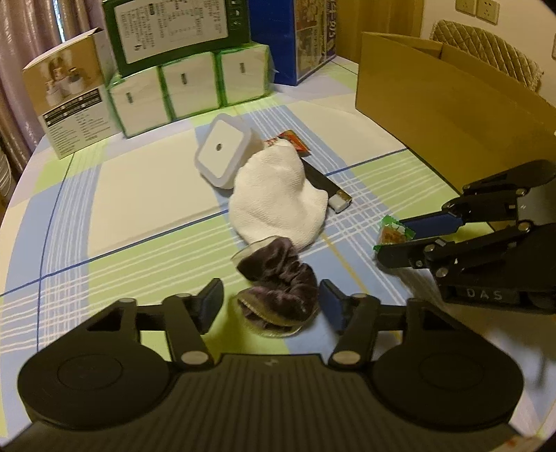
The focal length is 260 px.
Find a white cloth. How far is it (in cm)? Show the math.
Position in the image: (273, 200)
Edges: (246, 163), (306, 246)
Apparent span = sqrt((306 - 246)^2 + (246 - 163)^2) = 102 px
Real span: about 8.2 cm
Depth = focal length * real span / apparent span = 260 * 8.2 / 102 = 20.9 cm
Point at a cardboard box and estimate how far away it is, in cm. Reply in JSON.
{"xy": [87, 66], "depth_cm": 26.1}
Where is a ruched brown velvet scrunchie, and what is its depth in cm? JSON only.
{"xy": [280, 301], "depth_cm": 14.4}
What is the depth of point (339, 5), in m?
0.517
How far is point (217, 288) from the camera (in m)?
0.130
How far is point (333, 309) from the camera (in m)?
0.112
